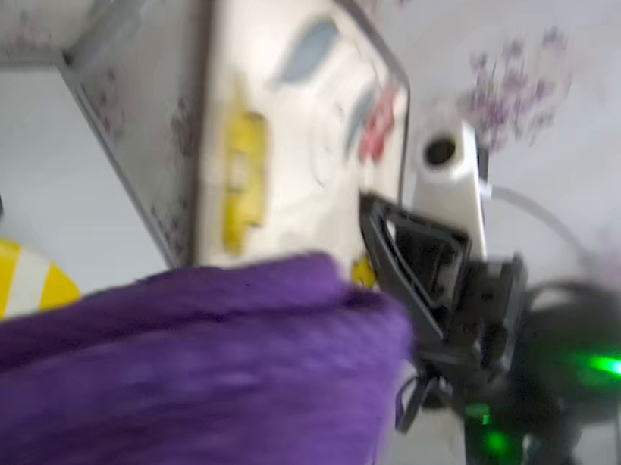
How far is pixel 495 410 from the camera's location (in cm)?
36.1

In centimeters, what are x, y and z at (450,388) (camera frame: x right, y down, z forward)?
(7.6, 8.5, 31.9)

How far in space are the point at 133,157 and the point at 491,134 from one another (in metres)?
0.547

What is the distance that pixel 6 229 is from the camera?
0.531 meters

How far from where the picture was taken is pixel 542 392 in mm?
351

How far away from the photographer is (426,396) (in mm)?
328

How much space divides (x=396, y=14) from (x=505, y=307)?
50.5cm

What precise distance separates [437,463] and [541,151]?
0.455 m

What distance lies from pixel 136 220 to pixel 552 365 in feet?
1.888

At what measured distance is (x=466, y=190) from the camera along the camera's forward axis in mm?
345

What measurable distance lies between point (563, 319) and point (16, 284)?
42.2 cm

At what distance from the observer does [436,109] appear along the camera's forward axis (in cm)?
71.8

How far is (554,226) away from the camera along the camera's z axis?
71.8cm

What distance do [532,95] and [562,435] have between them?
44.4cm

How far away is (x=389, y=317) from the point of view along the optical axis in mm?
76

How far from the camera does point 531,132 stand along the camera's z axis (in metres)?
0.698

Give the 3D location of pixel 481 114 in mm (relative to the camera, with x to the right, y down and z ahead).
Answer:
(205, -140, 706)

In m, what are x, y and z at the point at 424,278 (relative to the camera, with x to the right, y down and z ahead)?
(0.059, 0.024, 0.302)
